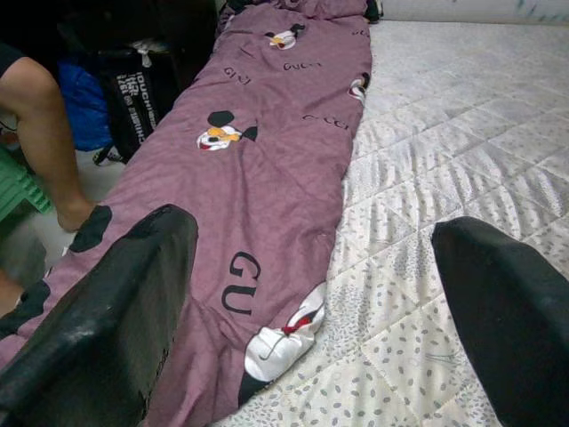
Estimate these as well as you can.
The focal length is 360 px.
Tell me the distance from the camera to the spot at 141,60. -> about 1.104 m
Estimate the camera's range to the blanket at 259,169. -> about 0.631 m
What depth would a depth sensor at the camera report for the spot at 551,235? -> about 0.531 m
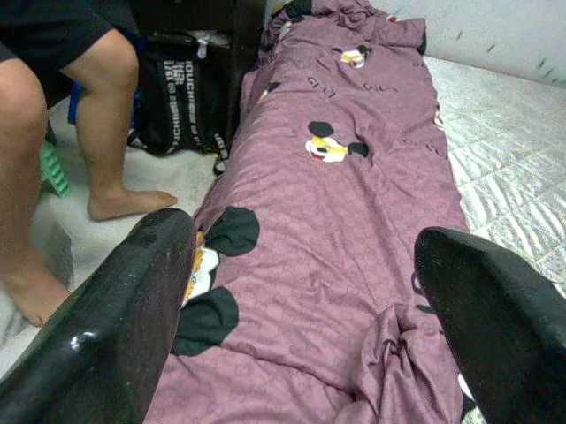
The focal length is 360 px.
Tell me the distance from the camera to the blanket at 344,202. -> about 0.599 m
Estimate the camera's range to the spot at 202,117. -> about 1.176 m
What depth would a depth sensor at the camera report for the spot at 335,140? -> about 0.737 m
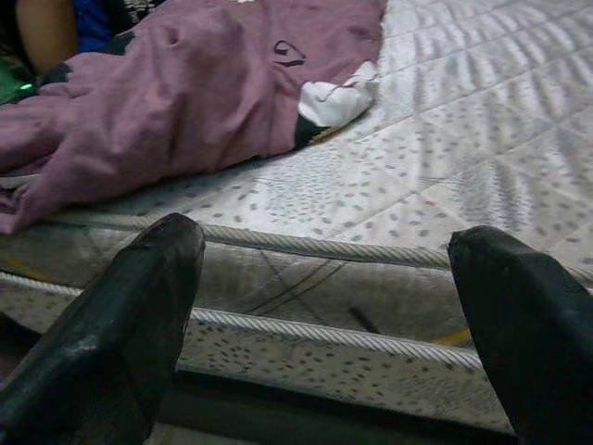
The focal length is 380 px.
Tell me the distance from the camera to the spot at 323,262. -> about 0.274 m
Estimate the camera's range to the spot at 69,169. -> about 0.268 m
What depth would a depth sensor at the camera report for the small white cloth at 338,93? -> about 0.382 m
